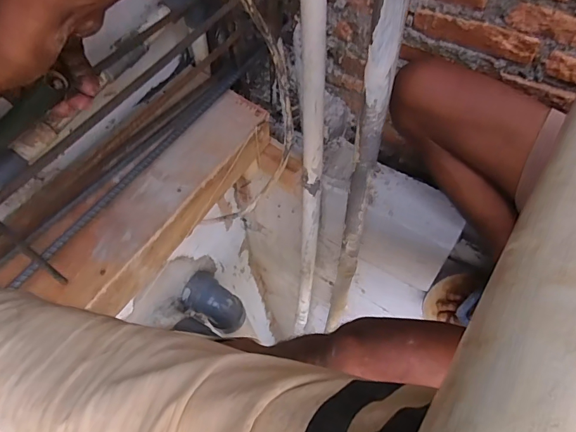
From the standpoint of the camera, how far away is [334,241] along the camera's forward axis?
0.882 metres

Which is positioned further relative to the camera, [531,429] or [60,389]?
[60,389]

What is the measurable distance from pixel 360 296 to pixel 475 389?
977 mm

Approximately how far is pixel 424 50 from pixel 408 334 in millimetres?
442

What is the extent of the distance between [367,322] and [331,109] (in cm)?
45.9

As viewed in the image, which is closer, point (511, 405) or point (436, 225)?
point (511, 405)

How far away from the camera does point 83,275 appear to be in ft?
1.704

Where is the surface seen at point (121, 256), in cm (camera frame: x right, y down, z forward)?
(-21.4, 5.2, 53.8)

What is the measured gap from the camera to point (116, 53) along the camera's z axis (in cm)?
52.7

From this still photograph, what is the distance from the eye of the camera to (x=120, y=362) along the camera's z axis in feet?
0.779

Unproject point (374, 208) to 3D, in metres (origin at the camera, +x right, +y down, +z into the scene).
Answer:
(0.149, -0.013, 0.698)

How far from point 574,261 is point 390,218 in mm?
599

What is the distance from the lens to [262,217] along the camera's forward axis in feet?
3.346

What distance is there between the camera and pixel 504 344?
0.299ft

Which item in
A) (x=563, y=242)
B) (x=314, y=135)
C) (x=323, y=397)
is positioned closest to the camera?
(x=563, y=242)

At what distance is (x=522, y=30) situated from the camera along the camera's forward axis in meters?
0.538

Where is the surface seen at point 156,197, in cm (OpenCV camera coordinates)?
(-18.4, -2.7, 58.5)

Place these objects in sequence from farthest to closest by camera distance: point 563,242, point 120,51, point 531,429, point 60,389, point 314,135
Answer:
point 314,135
point 120,51
point 60,389
point 563,242
point 531,429

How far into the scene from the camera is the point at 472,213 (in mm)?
636

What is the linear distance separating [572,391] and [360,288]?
937mm

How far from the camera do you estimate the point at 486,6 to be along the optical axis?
1.785 feet

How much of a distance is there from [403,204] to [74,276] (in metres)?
0.505

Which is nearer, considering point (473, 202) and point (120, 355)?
point (120, 355)
